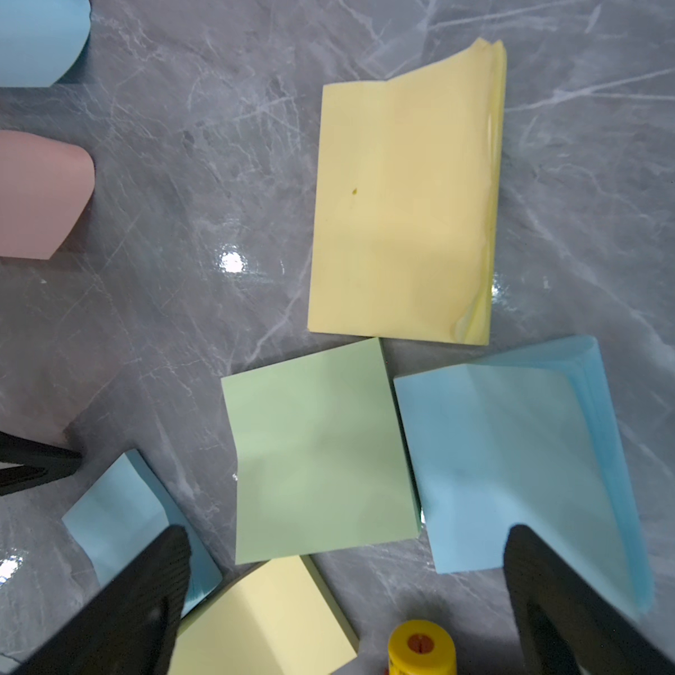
Query: Judged from the camera's view, is the sentence 'the pink page at (23, 214) is not on the gripper's left' false or true?
a) true b) false
Result: b) false
Query: Would pushing the pink page at (23, 214) away from the top yellow page at (409, 153) send it rightward in this image?
a) yes b) no
Result: b) no
Query: Pushing the blue page at (124, 512) over toward the top yellow page at (409, 153): right or left, camera view?
a) left b) right
Result: b) right
Query: Compared with the spot now at the image centre, does the blue page at (124, 512) slip out of the picture later or earlier when the camera turns right?
a) later b) earlier
Result: b) earlier
